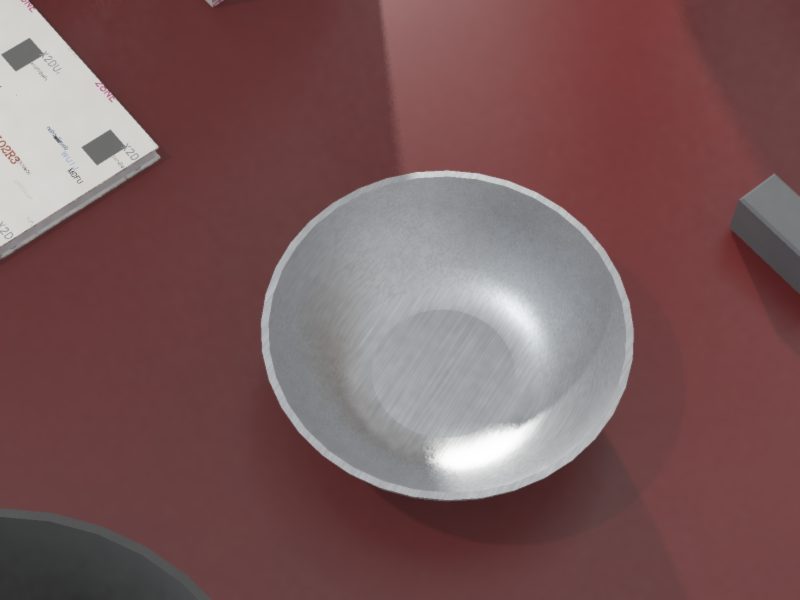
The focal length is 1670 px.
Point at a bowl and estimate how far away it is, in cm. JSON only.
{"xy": [447, 335], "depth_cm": 71.6}
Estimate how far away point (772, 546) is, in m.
0.68
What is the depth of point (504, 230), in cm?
71.6
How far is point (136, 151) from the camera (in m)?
0.75
